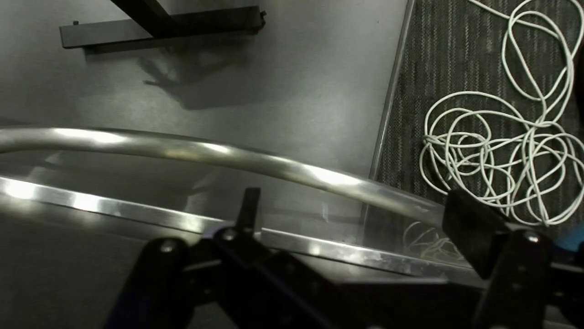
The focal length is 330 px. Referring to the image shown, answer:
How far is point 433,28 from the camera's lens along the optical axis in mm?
1071

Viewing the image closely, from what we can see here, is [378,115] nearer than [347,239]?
No

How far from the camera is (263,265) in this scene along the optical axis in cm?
9.1

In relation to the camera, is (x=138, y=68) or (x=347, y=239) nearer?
(x=347, y=239)

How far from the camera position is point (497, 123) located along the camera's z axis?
109.2 cm

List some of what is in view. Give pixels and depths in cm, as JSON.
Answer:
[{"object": "curved metal handle", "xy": [219, 151], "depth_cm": 31.6}]

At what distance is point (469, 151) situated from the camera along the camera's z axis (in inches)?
42.27

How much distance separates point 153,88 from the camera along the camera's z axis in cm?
104.9

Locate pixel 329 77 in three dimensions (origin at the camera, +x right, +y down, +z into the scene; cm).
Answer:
(11.8, -27.9, 107.3)

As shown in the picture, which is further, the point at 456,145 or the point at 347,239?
the point at 456,145

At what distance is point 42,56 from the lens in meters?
1.02

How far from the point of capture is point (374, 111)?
1.08 m

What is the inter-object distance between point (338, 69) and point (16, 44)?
0.99m

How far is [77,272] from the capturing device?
225 mm

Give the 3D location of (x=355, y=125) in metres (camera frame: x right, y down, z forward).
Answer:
(0.202, -0.126, 1.079)

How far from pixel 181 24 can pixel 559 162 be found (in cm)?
128.6

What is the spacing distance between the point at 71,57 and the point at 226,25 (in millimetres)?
483

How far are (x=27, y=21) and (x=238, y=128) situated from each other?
2.319 feet
